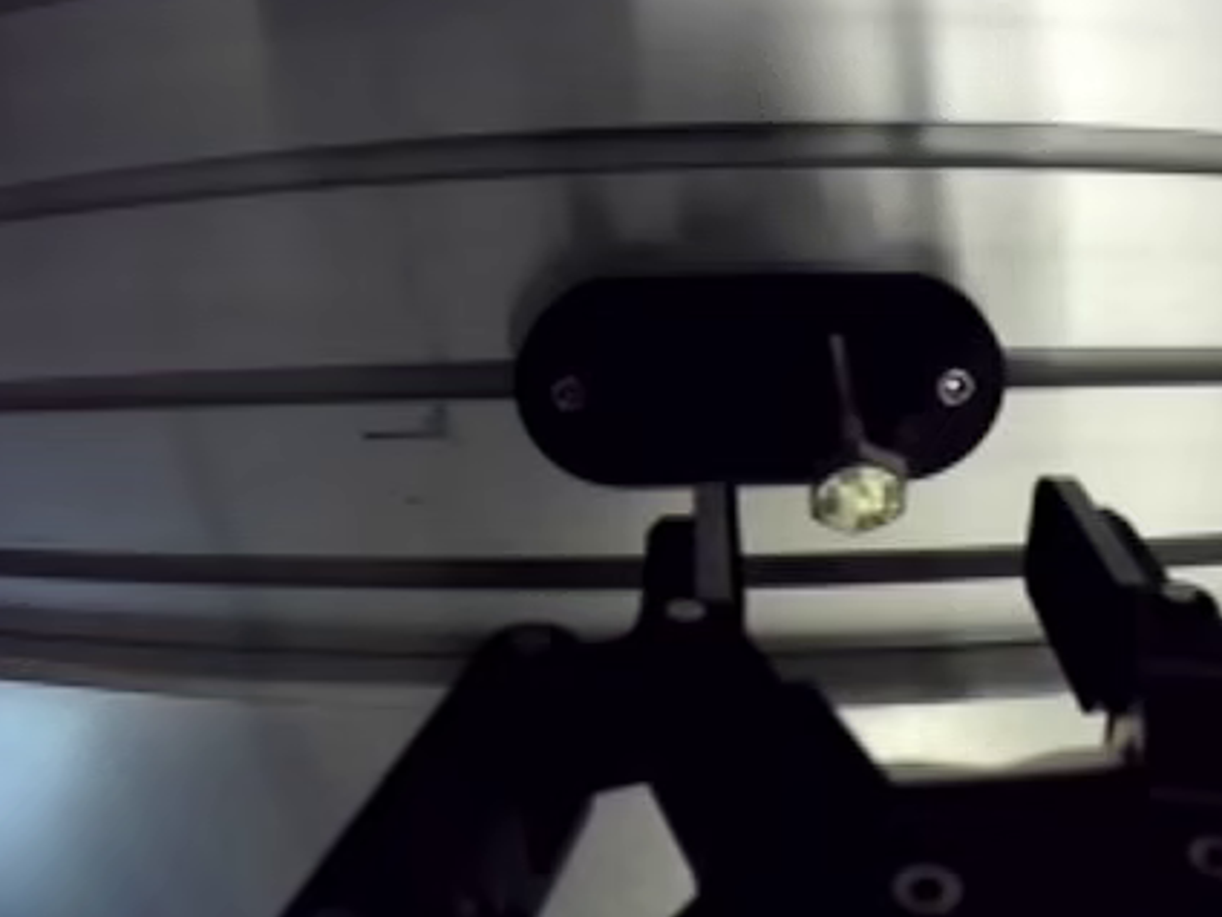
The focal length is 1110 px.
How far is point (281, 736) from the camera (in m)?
0.267
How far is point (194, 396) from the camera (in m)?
0.249
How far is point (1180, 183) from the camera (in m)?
0.222
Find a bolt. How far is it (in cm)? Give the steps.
Pixel: (860, 497)
Edges: (814, 495), (906, 495)
Span in pixels = 906 - 814 = 92 px
Physical span ~ 1.7 cm
Depth = focal length * physical span / span in pixels = 1110 * 1.7 / 92 = 20.5 cm
